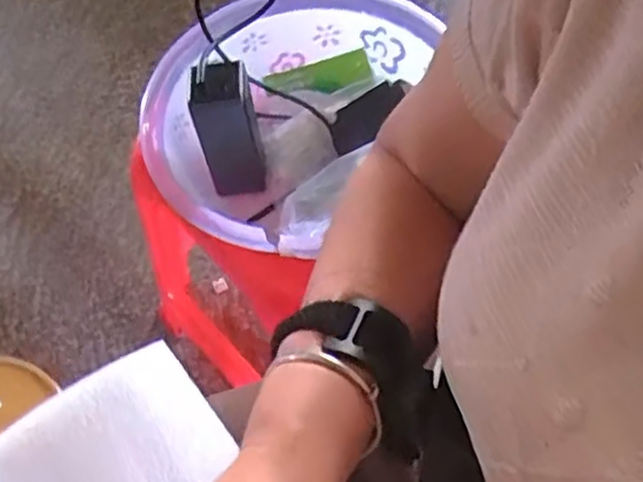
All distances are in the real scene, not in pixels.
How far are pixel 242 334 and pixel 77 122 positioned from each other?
59.9 cm

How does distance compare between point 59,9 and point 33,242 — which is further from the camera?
point 59,9

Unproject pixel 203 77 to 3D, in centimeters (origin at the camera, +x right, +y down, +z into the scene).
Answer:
(-9.9, -13.8, 59.7)

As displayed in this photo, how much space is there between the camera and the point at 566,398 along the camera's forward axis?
9.04 inches

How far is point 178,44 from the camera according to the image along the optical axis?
26.34 inches

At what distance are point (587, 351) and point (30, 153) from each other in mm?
1327

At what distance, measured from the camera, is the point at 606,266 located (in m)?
0.21

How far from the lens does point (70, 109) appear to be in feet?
4.73

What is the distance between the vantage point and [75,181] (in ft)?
4.39

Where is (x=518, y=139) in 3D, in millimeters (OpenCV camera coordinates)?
(71, -37, 260)

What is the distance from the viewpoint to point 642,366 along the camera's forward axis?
0.21 metres

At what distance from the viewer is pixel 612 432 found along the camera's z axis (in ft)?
0.72

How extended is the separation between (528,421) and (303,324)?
0.11m

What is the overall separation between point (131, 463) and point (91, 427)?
0.03 metres

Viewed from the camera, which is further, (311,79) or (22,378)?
(311,79)

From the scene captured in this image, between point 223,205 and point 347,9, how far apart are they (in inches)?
9.09

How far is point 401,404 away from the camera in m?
0.29

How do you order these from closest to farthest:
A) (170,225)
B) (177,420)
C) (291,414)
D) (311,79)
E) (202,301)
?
(291,414)
(177,420)
(311,79)
(170,225)
(202,301)

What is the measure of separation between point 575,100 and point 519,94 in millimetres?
38

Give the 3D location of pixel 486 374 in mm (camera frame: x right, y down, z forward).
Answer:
(58, 47, 253)

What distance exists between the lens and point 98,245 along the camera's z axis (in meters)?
1.26

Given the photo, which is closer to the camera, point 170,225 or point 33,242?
point 170,225

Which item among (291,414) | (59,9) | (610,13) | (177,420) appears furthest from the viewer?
(59,9)
